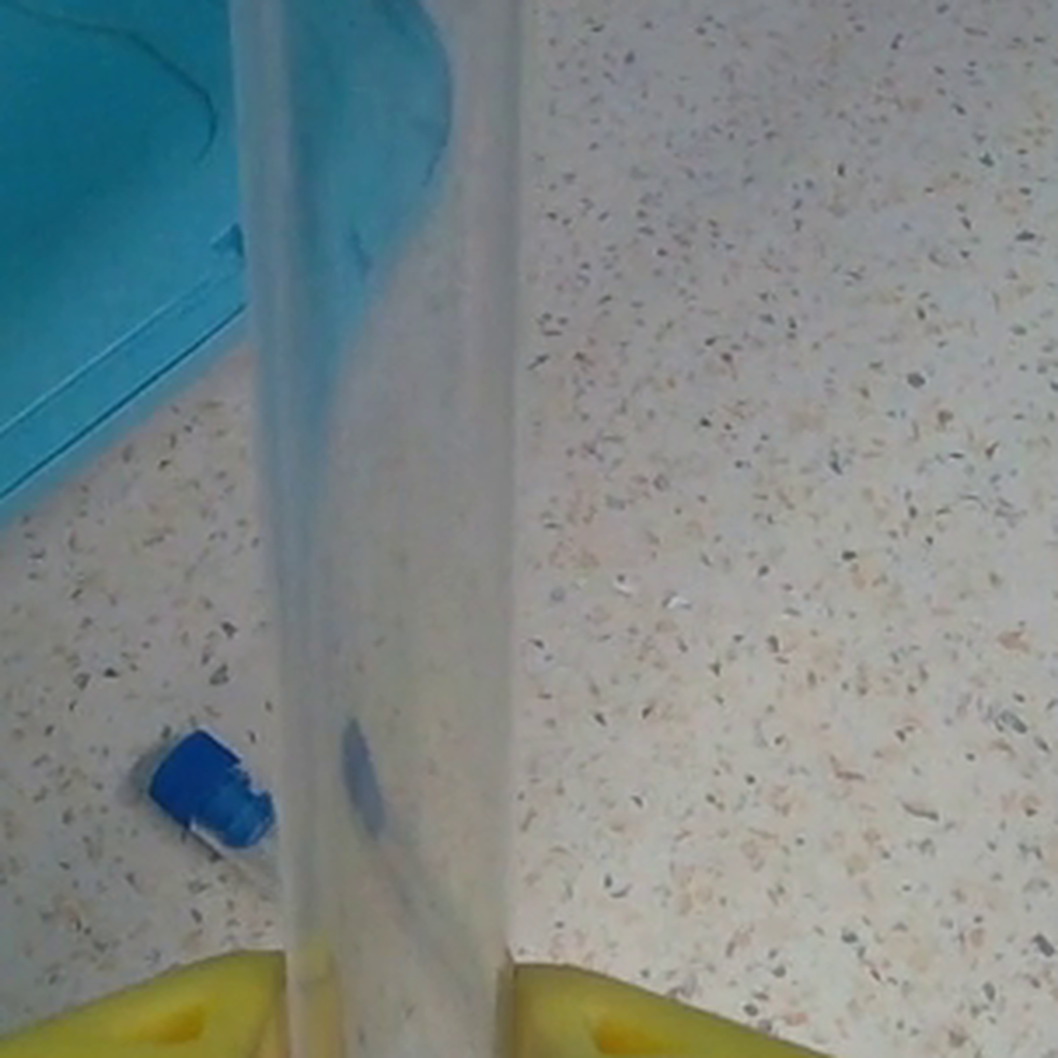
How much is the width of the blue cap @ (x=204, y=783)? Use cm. 1.5
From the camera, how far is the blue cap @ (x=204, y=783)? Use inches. 9.5
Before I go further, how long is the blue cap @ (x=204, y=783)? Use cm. 2.2
